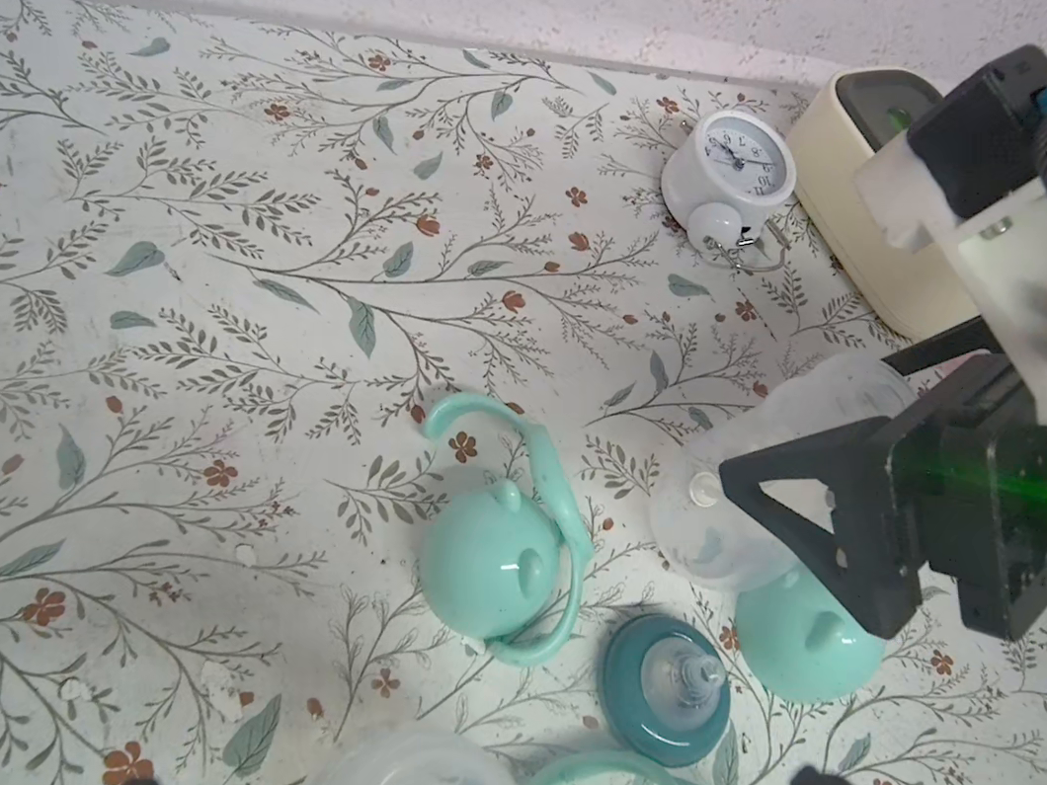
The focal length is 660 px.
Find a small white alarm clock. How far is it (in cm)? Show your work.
Position in the image: (728, 179)
Edges: (680, 144), (769, 217)
Size in pixels = sqrt((769 - 680)^2 + (217 - 144)^2) = 115 px
Physical size ≈ 7.7 cm
Depth = focal length * physical size / size in pixels = 660 * 7.7 / 115 = 44.2 cm
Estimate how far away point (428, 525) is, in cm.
34.3
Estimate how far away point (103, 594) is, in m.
0.296
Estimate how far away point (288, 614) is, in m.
0.309
